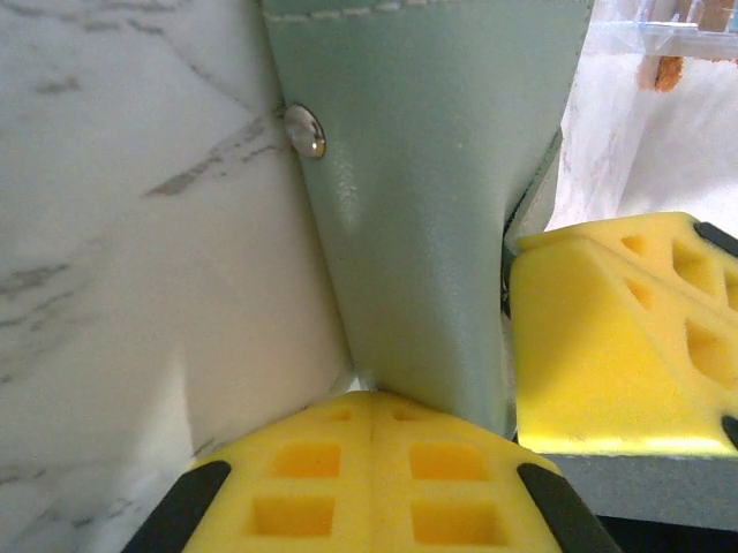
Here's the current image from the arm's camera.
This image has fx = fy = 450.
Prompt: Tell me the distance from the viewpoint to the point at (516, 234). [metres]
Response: 0.091

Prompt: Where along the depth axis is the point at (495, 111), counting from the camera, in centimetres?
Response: 6.6

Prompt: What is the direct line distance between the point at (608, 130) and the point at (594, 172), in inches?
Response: 1.2

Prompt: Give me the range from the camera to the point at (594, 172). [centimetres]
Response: 30.6

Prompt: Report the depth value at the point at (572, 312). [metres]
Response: 0.080

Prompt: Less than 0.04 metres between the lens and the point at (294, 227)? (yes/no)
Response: No.

